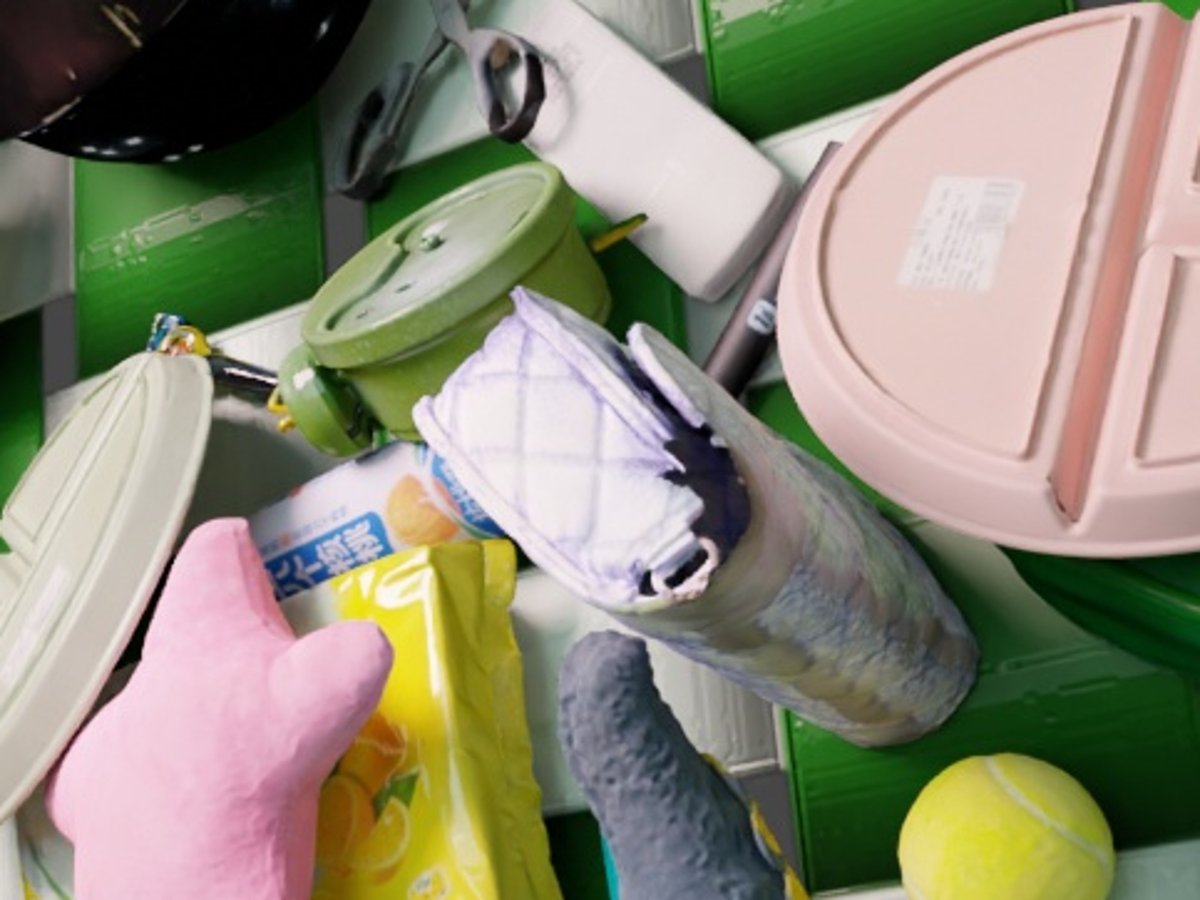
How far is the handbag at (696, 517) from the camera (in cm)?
73.5
